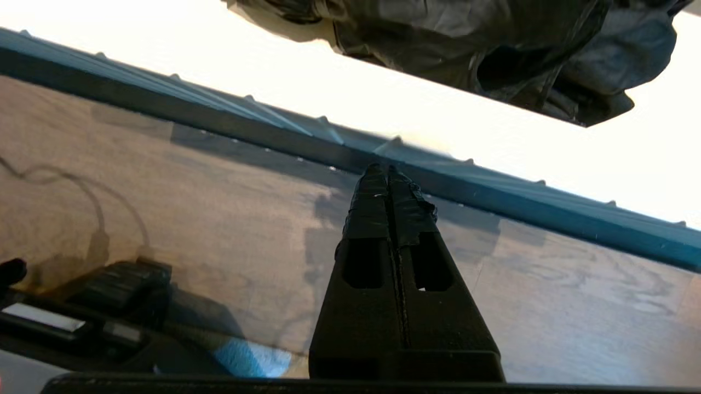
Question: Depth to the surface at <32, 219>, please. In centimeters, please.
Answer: Somewhere near 54.9 cm.

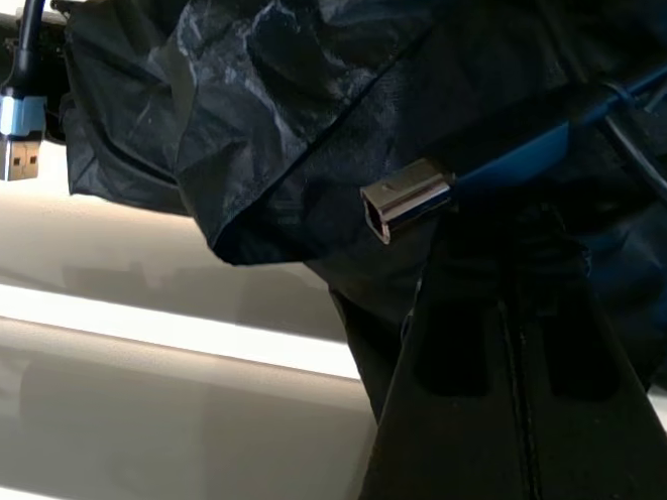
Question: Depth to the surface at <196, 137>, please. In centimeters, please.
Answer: Somewhere near 14.2 cm.

